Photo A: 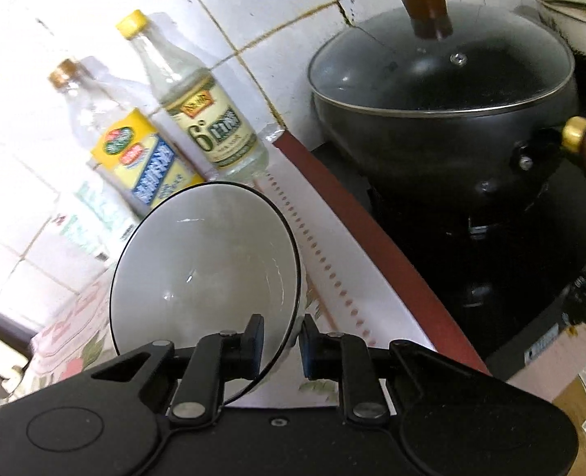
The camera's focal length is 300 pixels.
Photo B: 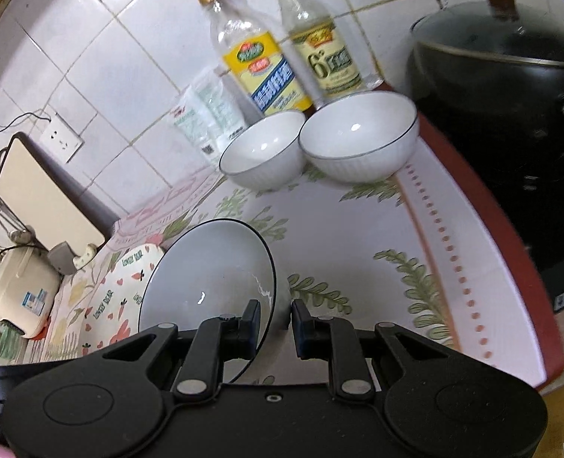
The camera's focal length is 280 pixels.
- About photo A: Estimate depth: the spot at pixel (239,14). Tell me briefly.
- 29 cm, roughly.
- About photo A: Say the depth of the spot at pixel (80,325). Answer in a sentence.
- The depth is 37 cm.
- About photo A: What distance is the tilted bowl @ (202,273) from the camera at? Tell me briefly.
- 18 cm, roughly.
